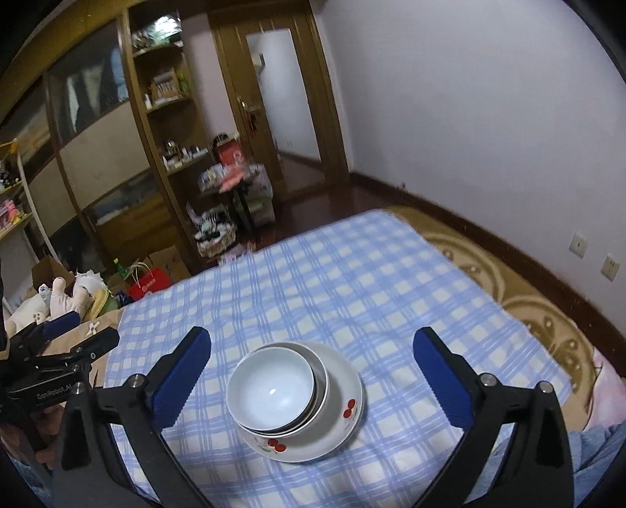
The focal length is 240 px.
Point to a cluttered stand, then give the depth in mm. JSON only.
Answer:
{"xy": [235, 180], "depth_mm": 1233}

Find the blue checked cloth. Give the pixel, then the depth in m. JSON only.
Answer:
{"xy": [352, 281], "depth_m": 0.482}

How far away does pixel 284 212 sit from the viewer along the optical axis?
6.669ft

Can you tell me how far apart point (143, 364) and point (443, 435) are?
0.586 m

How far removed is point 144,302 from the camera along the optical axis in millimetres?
601

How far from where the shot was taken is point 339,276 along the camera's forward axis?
50.5 cm

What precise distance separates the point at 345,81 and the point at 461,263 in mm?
1974

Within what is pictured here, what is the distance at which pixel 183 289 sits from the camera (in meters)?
0.611

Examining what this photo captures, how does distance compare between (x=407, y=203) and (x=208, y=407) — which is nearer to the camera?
(x=208, y=407)

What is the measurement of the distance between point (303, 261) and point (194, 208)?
4.442 feet

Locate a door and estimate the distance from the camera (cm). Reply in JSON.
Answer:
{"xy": [282, 94], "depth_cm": 211.5}

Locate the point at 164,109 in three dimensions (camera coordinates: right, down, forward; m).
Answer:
(-0.939, -0.950, 1.097)

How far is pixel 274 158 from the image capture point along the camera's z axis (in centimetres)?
198.4

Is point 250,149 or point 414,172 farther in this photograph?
point 250,149

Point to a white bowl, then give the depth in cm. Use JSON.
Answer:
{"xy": [272, 389], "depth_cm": 26.2}

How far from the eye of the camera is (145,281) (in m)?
1.035

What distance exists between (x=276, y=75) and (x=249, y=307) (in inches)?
99.80

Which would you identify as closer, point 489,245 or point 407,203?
point 489,245

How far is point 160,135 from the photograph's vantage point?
1225mm

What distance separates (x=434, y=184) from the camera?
1.364 metres

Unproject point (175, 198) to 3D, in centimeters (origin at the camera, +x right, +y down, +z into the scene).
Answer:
(-85.4, -37.7, 129.9)
